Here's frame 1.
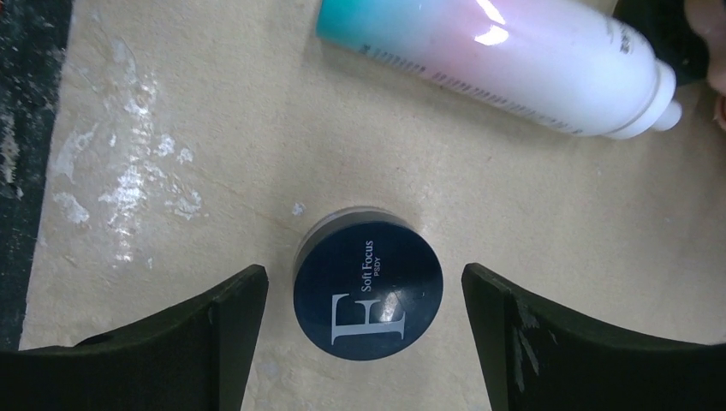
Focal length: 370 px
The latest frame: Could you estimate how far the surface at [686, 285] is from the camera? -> 22.3 centimetres.
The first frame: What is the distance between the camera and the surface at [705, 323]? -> 23.4 centimetres.
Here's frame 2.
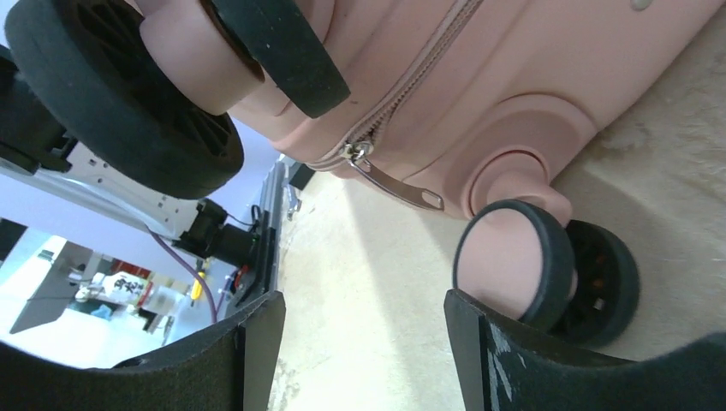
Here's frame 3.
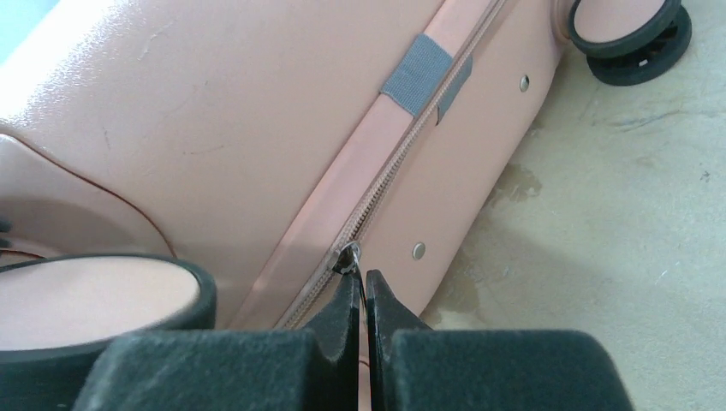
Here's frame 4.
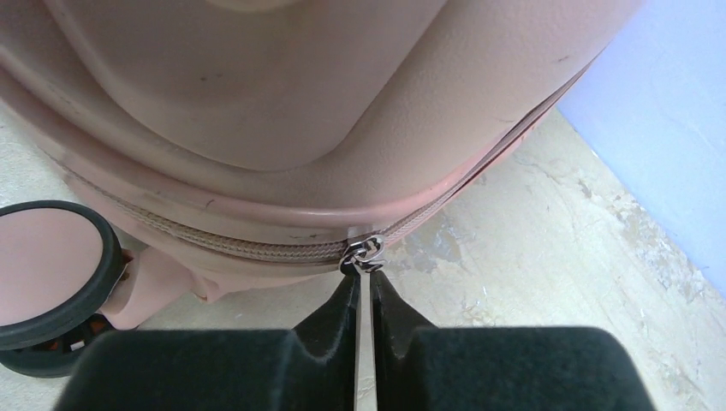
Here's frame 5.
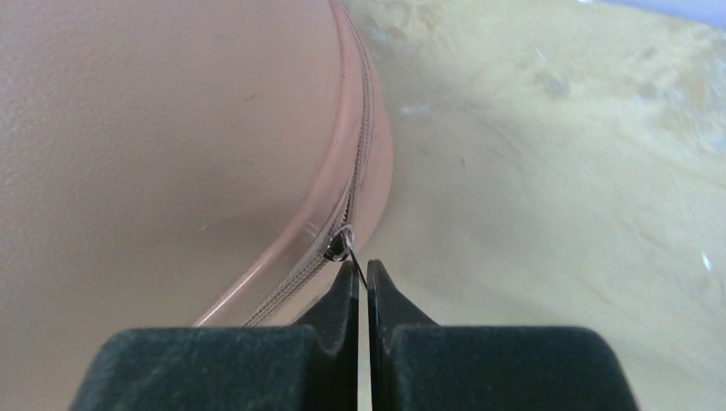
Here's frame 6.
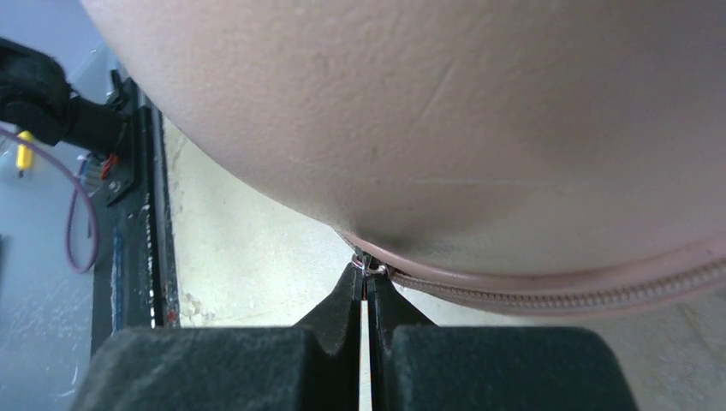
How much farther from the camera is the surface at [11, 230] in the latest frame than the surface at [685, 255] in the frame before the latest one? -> 45.0 centimetres.
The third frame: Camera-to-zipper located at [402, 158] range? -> 16.0 centimetres.
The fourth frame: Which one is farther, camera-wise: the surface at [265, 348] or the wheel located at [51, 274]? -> The wheel located at [51, 274].
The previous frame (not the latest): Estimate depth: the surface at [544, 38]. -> 24.8 centimetres.
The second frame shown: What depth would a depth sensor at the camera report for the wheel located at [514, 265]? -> 12.1 centimetres.
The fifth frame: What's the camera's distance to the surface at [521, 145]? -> 23.7 centimetres.
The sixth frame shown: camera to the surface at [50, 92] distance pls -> 40.6 centimetres.
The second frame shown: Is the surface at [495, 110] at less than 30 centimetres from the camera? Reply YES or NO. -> YES.
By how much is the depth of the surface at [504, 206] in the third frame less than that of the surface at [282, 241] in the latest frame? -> 7.1 centimetres.
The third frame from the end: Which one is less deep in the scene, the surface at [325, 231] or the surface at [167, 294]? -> The surface at [325, 231].
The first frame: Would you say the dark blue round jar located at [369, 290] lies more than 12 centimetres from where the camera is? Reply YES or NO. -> YES.
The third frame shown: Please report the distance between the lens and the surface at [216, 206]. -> 12.9 centimetres.
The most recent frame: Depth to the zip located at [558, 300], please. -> 10.4 centimetres.
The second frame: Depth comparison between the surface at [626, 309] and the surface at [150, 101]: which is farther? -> The surface at [626, 309].
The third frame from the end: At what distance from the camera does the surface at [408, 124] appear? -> 7.1 centimetres.
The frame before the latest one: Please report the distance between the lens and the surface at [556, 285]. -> 21.6 centimetres.
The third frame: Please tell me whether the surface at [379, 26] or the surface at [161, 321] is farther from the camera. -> The surface at [379, 26].
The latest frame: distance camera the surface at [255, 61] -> 6.9 centimetres.
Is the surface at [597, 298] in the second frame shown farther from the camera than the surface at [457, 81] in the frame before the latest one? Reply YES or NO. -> NO.
